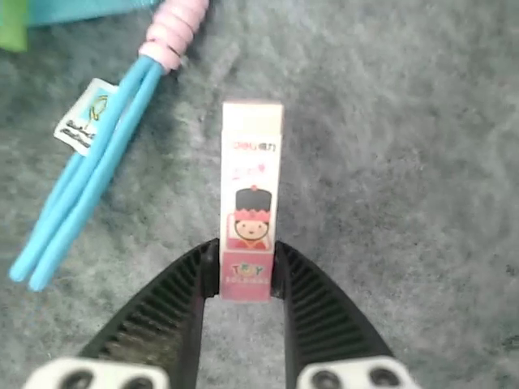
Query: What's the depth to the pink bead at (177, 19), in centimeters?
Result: 13.4
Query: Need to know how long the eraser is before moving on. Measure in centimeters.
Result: 6.5
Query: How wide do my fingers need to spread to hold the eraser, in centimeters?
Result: 1.7
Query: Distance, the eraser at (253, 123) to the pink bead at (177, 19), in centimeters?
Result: 6.0
